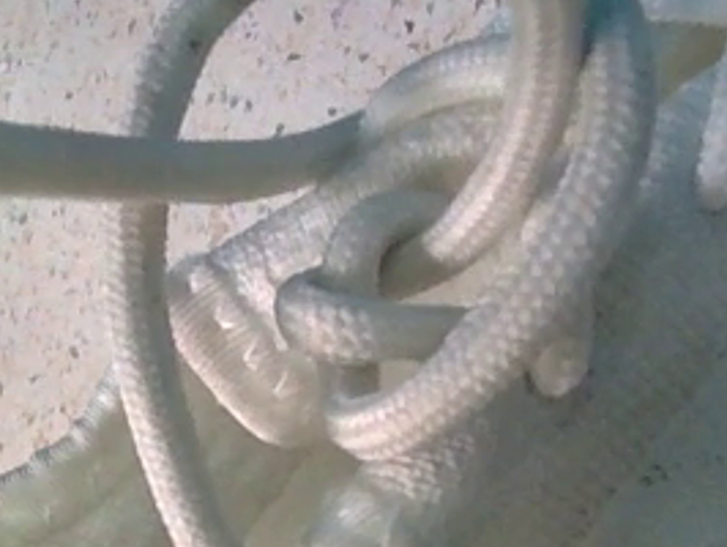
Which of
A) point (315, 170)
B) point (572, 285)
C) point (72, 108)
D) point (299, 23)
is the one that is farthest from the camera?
point (72, 108)

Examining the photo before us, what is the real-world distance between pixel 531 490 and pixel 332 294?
0.076ft

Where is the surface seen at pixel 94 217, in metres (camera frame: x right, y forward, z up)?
(-0.064, 0.257, 0.013)

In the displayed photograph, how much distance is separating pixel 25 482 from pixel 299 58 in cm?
12.4

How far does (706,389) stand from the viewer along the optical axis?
0.095m

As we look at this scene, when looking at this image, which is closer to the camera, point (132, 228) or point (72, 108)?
point (132, 228)

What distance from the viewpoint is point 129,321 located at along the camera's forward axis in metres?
0.088

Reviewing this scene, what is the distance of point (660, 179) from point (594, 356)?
0.049 feet

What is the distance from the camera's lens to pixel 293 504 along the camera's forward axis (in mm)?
107

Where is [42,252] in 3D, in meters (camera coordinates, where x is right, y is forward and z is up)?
(-0.082, 0.274, 0.005)

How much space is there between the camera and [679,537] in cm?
9.9

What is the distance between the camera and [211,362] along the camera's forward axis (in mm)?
102

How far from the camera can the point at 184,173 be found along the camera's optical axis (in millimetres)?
84

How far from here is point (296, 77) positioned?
209 mm

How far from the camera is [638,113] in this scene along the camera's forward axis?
7.9 cm

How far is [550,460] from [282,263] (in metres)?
0.030
